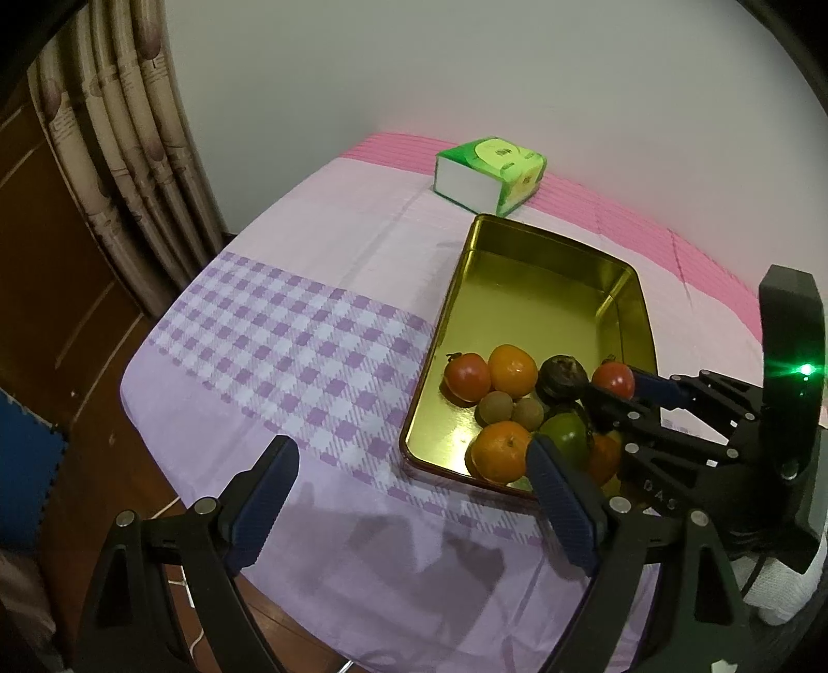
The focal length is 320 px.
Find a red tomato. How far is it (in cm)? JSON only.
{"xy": [614, 377], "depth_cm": 17.8}
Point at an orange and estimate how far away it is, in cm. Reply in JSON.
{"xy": [513, 370], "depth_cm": 21.9}
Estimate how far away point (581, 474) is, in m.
0.09
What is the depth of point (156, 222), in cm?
68.7
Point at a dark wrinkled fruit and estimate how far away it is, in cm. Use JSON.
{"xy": [562, 377], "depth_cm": 22.0}
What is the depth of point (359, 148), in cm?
46.3
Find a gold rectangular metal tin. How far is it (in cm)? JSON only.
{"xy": [538, 290], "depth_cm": 29.6}
